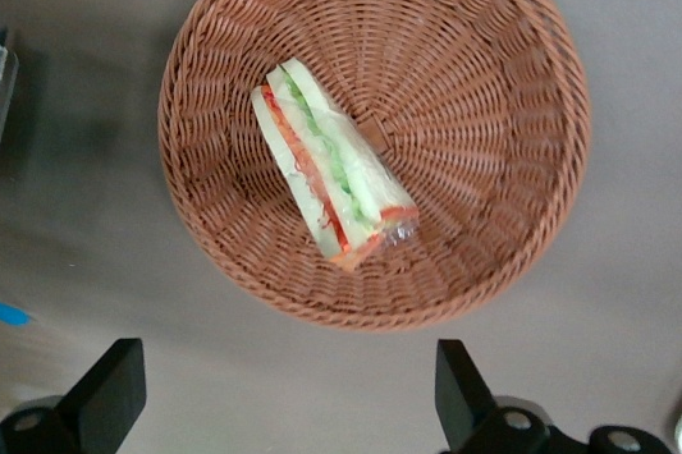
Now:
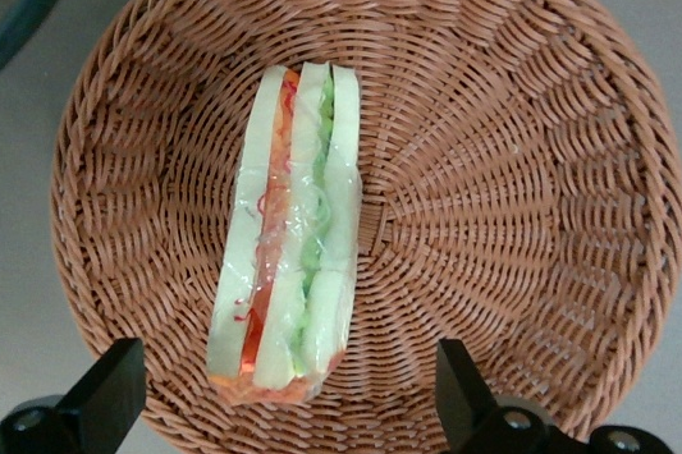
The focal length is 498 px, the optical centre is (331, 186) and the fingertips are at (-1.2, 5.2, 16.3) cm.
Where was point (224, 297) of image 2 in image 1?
[309, 222]
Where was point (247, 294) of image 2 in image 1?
[321, 213]
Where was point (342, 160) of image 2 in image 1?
[321, 111]
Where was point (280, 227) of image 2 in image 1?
[314, 170]
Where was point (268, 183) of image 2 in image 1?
[293, 154]
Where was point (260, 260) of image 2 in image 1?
[315, 192]
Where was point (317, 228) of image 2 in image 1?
[332, 156]
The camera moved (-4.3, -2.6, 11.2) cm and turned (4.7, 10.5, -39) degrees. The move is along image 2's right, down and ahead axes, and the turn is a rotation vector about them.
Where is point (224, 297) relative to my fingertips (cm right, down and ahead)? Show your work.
Match in image 1: (309, 222)
Lens distortion: small
With the camera's turn undone = (309, 222) rotated by (-4.7, -10.5, 39) degrees = (190, 209)
Parallax in y = 209 - 297 = -88 px
Pixels from centre = 209 - 186 = 23 px
Depth = (focal length · move down - pixels from centre · move ahead) / parallax = (498 · (-2.6) - 23 · 11.2) / (-88) = (-1294.8 - 257.6) / (-88) = -1552.4 / (-88) = 17.6 cm
Right of the camera = (x - centre x) · depth / focal length = (224 - 331) · 17.6 / 498 = -3.8 cm
Down from the camera = (y - centre y) · depth / focal length = (297 - 186) · 17.6 / 498 = 3.9 cm
Offset = (right, down, depth) - fingertips = (-3.8, 3.9, 17.6) - (-1.2, 5.2, 16.3) = (-2.6, -1.3, 1.3) cm
Between the fingers? maybe
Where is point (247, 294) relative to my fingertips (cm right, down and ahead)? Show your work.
Match in image 1: (321, 213)
Lens distortion: small
With the camera's turn undone = (321, 213) rotated by (-4.7, -10.5, 39) degrees = (206, 209)
Parallax in y = 209 - 294 = -85 px
Pixels from centre = 209 - 186 = 23 px
Depth = (focal length · move down - pixels from centre · move ahead) / parallax = (498 · (-2.6) - 23 · 11.2) / (-85) = (-1294.8 - 257.6) / (-85) = -1552.4 / (-85) = 18.3 cm
Right of the camera = (x - centre x) · depth / focal length = (247 - 331) · 18.3 / 498 = -3.1 cm
Down from the camera = (y - centre y) · depth / focal length = (294 - 186) · 18.3 / 498 = 4.0 cm
Offset = (right, down, depth) - fingertips = (-3.1, 4.0, 18.3) - (-1.2, 5.2, 16.3) = (-1.9, -1.2, 2.0) cm
Between the fingers? no
